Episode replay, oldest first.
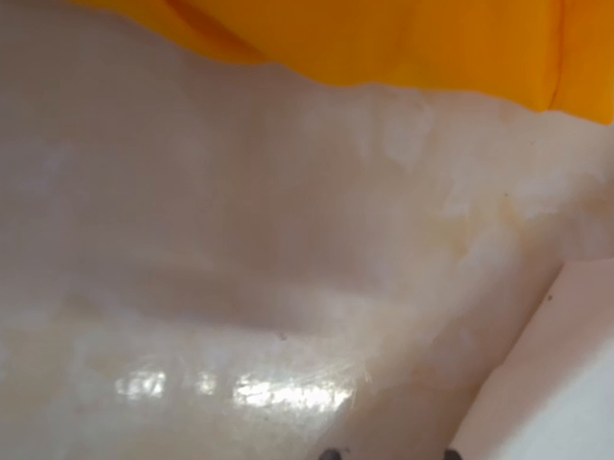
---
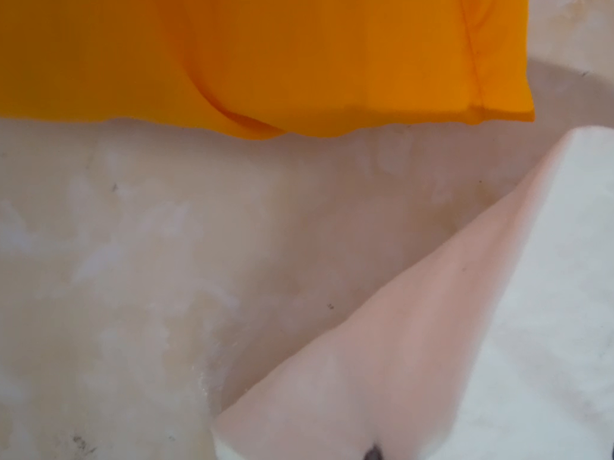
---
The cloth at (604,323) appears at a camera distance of 163 millimetres.
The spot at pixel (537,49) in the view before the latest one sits 78 millimetres from the camera.
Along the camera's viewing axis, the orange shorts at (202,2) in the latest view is 116 millimetres out.
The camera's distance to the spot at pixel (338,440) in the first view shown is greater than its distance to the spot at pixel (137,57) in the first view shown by 30 millimetres.
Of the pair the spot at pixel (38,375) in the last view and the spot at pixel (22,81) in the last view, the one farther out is the spot at pixel (38,375) in the last view.
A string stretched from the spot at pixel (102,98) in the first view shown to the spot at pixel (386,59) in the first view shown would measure 66 millimetres.
